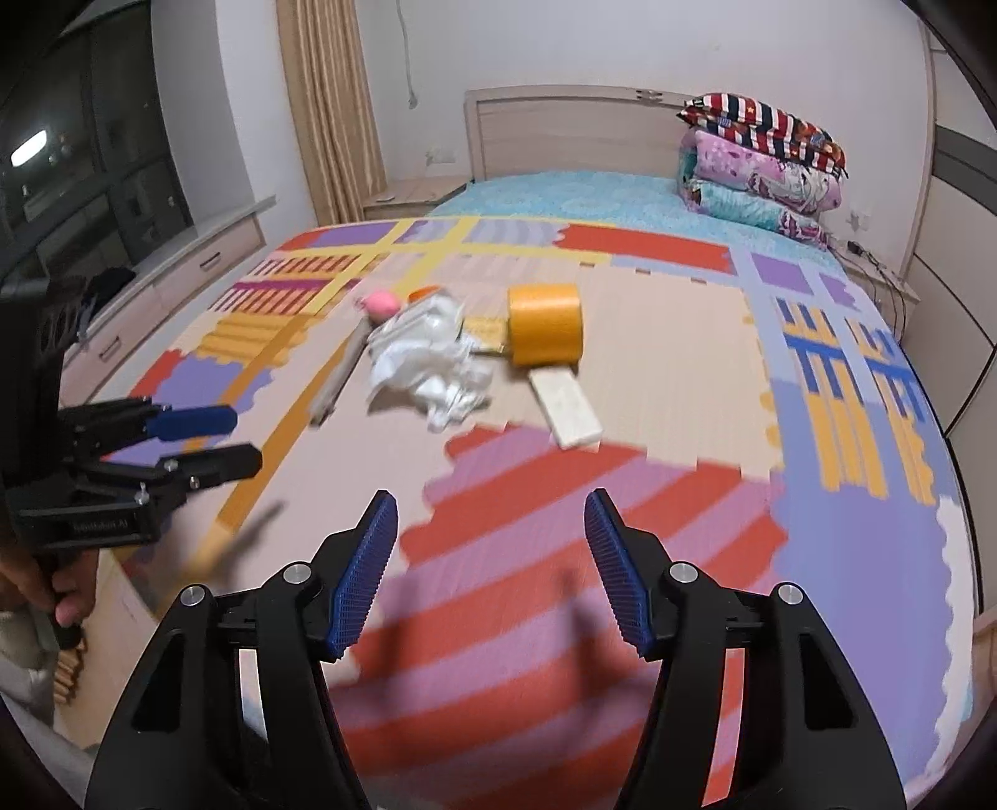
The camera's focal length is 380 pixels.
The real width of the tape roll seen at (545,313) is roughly 0.040m.
